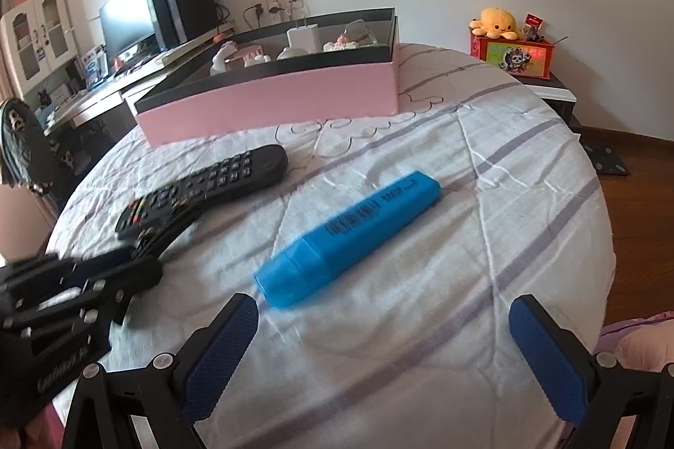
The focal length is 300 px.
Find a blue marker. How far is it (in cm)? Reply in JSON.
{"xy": [350, 235], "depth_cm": 13.4}
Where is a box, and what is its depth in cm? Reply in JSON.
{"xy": [529, 59], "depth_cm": 98.9}
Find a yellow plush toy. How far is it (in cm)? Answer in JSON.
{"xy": [497, 24], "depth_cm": 92.1}
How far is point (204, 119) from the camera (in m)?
0.24
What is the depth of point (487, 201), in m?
0.16
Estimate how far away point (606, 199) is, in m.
1.09
